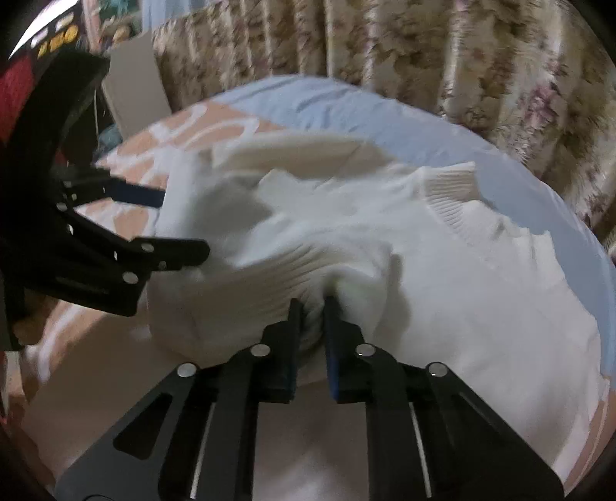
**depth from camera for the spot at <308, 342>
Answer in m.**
0.108 m

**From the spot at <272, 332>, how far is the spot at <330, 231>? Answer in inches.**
3.3 in

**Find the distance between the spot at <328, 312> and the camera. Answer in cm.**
10.5 cm

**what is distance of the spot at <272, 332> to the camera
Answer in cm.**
8.9 cm

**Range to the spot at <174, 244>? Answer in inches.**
4.7 in

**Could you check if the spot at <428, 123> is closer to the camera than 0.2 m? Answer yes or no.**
No

